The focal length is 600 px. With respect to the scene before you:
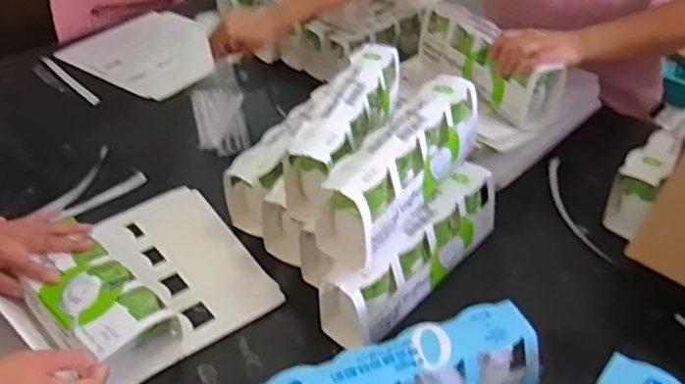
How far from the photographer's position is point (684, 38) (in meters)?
0.866

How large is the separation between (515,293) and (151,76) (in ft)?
2.649

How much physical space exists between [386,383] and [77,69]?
945 mm

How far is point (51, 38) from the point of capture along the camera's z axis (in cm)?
134.2

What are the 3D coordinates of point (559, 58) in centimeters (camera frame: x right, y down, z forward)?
(30.4, -18.7, 84.2)

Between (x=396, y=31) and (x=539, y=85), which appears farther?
(x=396, y=31)

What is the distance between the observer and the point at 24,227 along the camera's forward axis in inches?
28.65

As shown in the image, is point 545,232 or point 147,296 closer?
point 147,296

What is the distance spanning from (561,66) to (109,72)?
2.721 feet

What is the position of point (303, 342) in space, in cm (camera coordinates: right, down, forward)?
(-4.4, 17.2, 68.9)

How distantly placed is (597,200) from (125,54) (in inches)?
37.10

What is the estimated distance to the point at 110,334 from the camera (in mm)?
633

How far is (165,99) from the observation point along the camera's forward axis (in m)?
1.117

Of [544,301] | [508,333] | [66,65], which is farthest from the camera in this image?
[66,65]

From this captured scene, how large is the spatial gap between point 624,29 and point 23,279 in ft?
2.840

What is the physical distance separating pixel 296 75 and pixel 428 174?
56.6cm

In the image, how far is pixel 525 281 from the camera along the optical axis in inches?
29.59

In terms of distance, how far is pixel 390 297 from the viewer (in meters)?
0.663

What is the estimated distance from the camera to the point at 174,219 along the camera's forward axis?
0.851m

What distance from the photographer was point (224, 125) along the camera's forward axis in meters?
1.006

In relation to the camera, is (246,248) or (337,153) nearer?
(337,153)

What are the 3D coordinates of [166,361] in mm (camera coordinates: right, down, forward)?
(-197, 190, 674)

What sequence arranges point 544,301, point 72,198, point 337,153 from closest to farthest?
point 337,153 < point 544,301 < point 72,198
